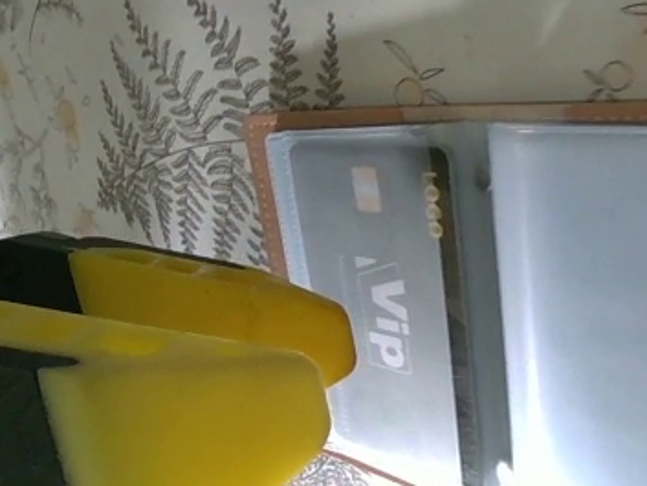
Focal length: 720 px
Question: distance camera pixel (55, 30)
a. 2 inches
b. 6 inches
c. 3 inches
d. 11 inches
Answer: d

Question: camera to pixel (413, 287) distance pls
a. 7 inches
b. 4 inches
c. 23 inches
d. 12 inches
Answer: a

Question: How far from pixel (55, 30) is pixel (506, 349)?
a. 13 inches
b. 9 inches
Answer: b

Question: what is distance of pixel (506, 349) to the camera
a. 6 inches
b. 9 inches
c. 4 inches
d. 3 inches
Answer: a

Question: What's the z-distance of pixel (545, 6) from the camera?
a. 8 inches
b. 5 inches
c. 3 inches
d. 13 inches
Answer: b

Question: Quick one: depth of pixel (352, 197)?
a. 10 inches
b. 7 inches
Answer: b

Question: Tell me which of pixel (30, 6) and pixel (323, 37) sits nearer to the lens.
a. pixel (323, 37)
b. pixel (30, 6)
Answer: a

